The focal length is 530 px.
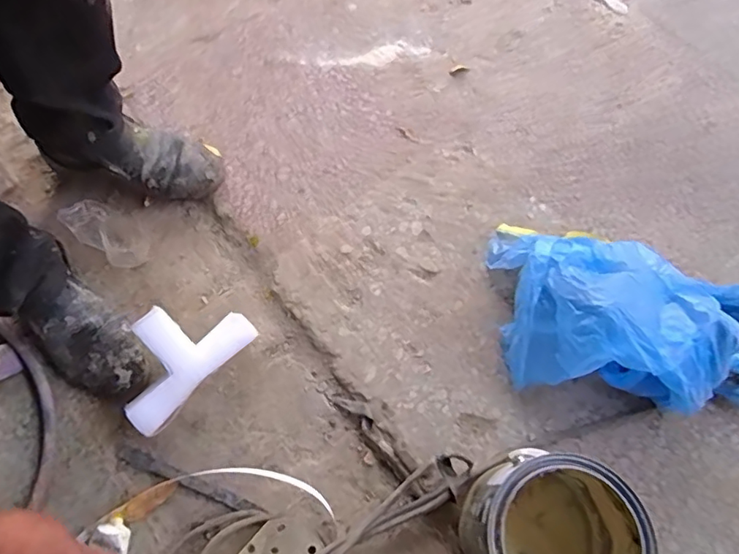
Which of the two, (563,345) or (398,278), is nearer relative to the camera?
(563,345)

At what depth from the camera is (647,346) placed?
56.5 cm

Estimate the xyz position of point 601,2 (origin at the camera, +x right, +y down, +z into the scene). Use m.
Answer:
(0.403, -0.478, 0.937)

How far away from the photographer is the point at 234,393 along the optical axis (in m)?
0.692

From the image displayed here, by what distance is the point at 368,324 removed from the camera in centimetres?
71.3

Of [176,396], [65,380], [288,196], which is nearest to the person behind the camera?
[176,396]

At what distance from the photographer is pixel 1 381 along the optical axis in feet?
2.208

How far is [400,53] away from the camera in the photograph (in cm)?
89.9

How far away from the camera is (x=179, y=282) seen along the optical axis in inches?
29.38

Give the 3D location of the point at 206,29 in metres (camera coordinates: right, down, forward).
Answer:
(-0.284, -0.430, 0.910)

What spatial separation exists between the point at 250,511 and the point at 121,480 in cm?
16.7

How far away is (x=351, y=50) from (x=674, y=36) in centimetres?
53.7

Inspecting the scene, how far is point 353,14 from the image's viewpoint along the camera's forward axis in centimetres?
93.9

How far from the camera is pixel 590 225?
0.765 m

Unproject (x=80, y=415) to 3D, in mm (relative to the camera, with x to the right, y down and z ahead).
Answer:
(-376, 180, 675)

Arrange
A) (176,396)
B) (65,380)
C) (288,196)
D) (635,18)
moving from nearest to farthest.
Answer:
(176,396) → (65,380) → (288,196) → (635,18)

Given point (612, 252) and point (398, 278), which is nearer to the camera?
point (612, 252)

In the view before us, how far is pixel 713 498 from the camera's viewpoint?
64.2 cm

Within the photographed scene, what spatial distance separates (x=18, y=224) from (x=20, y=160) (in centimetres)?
34.0

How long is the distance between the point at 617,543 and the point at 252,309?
0.508 m

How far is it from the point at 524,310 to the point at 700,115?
1.595ft

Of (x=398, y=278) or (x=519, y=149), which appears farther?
(x=519, y=149)

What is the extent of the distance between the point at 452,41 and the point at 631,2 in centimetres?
32.0
